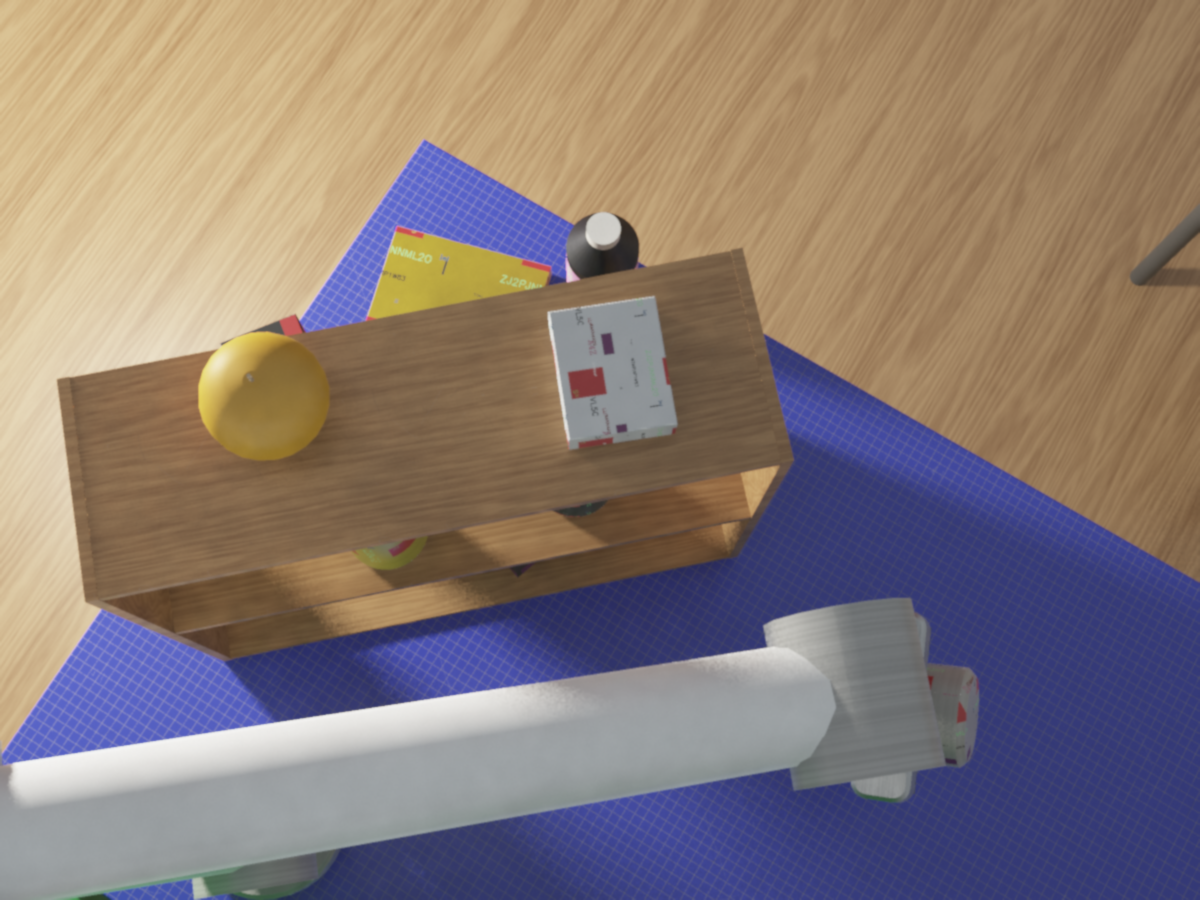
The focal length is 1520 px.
Is distance camera to the box at (x=612, y=373) smaller than 0.6m? Yes or no? no
Which has the larger distance to the camera, the spot at pixel (x=43, y=665) or the spot at pixel (x=399, y=254)? the spot at pixel (x=43, y=665)
Verify: the spot at pixel (x=1112, y=150) has smaller depth from the camera than the spot at pixel (x=311, y=472). Yes or no? no
Tell me how far into the scene the spot at pixel (x=805, y=221) sits, measured from the camera. 2.28m
What distance separates the spot at pixel (x=528, y=261) from the camera? 1.45m
Work out how far the spot at pixel (x=333, y=418) is from the camera's viewpoint. 1.03m
How far off is the spot at pixel (x=805, y=221) from the box at (x=612, y=373)? 1.34m
